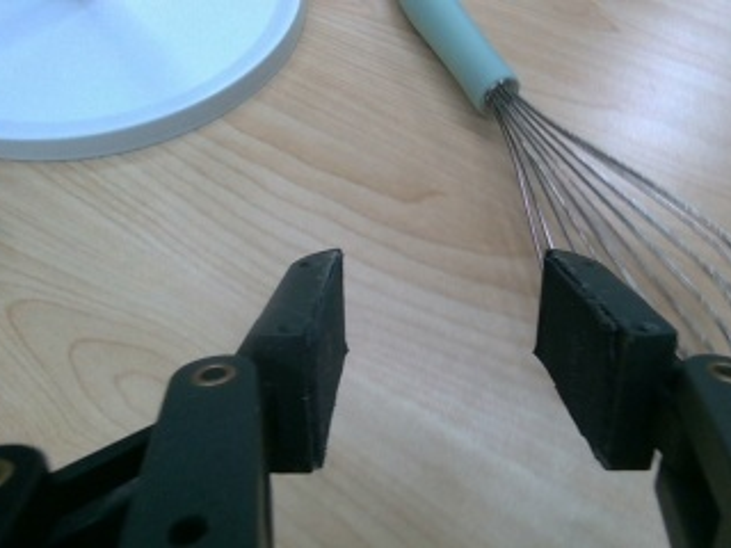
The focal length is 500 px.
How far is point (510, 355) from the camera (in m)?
0.181
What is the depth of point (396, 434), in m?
0.164
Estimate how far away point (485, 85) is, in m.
0.216
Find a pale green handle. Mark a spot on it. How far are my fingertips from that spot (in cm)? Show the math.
Where the fingertips would meet: at (453, 302), depth ≈ 11.2 cm
Pale green handle: at (460, 55), depth ≈ 22.8 cm
Ahead = object depth − fingertip depth = 22.8 − 11.2 = 11.6 cm
Right of the fingertips ≈ 1.2 cm
Down from the fingertips ≈ -10.7 cm
Straight-line distance = √(ahead² + right² + down²) = √(11.6² + 1.2² + (-10.7)²) = 15.8 cm
